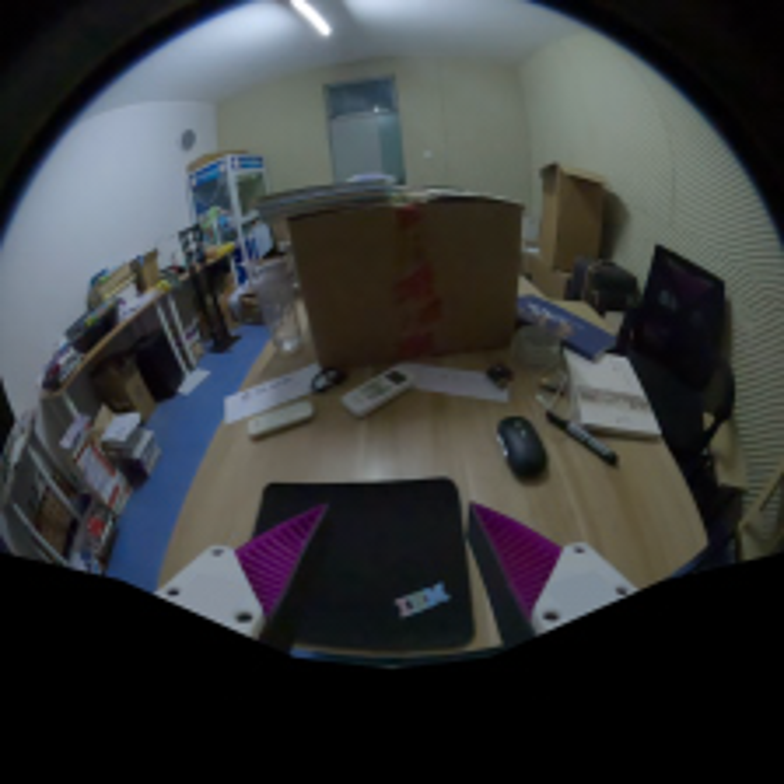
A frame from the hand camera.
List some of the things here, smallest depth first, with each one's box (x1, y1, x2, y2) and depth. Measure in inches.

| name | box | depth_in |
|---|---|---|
| black mouse pad | [256, 480, 472, 651] | 11.4 |
| black computer mouse | [497, 416, 546, 480] | 14.9 |
| black marker pen | [546, 410, 620, 466] | 16.5 |
| white notebook | [564, 350, 662, 438] | 17.5 |
| white remote control | [248, 402, 315, 438] | 18.9 |
| cardboard box | [290, 192, 522, 368] | 19.7 |
| white remote control | [343, 368, 413, 416] | 19.9 |
| white paper sheet | [399, 364, 508, 402] | 21.8 |
| white paper sheet | [224, 364, 318, 424] | 22.8 |
| clear plastic cup | [248, 256, 301, 354] | 22.8 |
| blue book | [518, 294, 616, 360] | 23.4 |
| cardboard box | [539, 164, 606, 273] | 56.9 |
| cardboard box | [136, 248, 161, 294] | 67.6 |
| cardboard box | [525, 252, 570, 301] | 75.6 |

